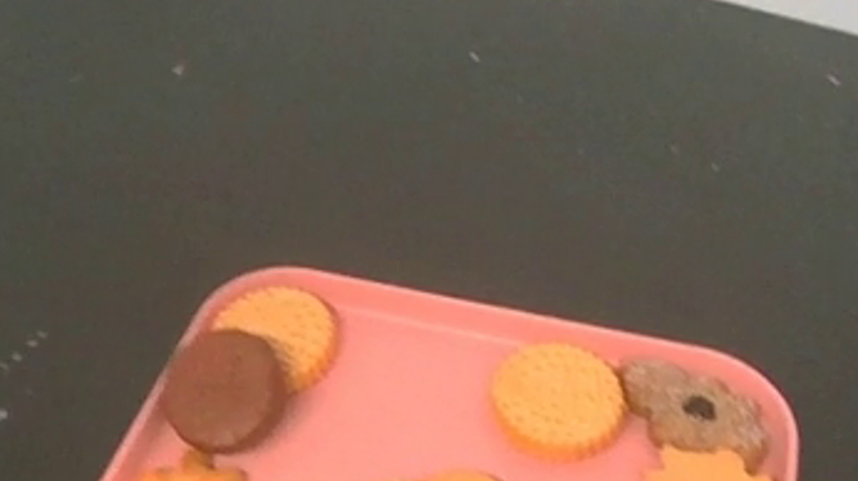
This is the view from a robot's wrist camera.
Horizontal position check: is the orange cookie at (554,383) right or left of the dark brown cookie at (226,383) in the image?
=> right
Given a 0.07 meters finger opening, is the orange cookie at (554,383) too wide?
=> no
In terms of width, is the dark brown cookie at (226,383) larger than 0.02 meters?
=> yes
